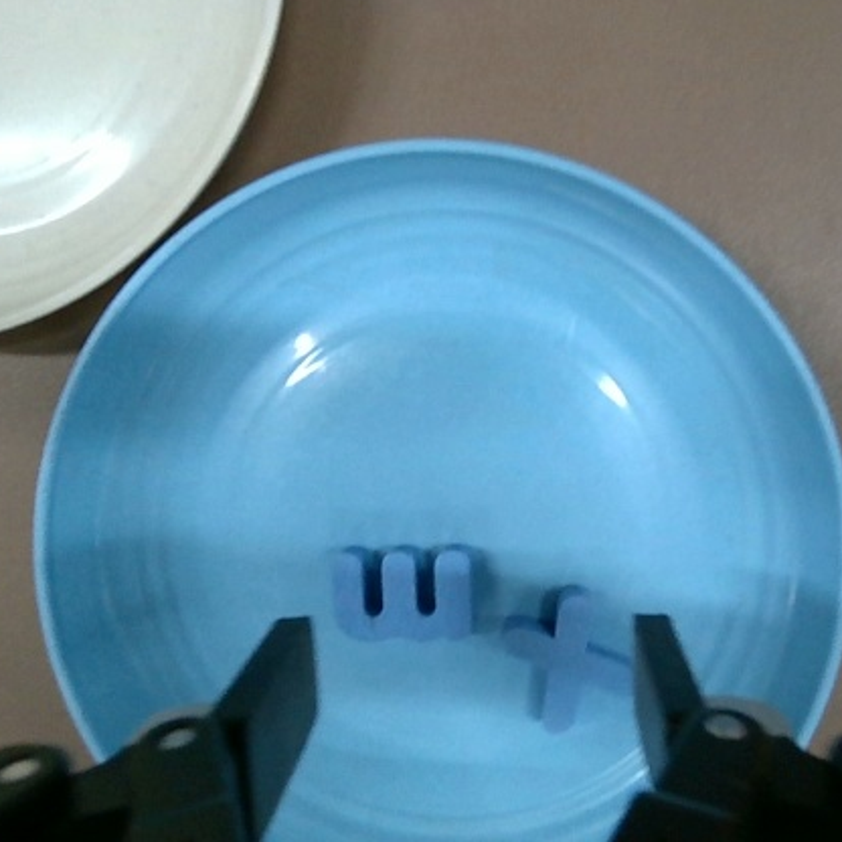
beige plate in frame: Yes.
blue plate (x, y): (440, 334)
